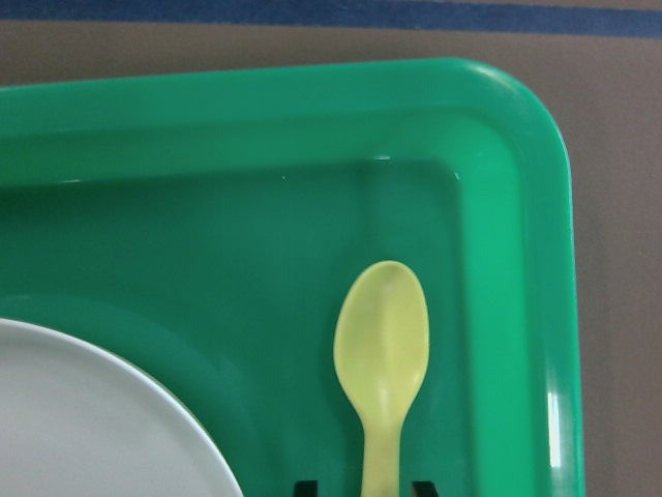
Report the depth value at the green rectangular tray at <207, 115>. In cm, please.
13.6

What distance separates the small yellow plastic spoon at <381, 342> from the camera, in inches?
6.0

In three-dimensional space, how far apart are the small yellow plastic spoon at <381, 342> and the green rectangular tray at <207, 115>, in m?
0.086

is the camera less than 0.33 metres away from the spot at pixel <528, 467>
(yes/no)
yes

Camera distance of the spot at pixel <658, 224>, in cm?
17.4

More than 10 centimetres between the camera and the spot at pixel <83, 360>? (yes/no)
yes

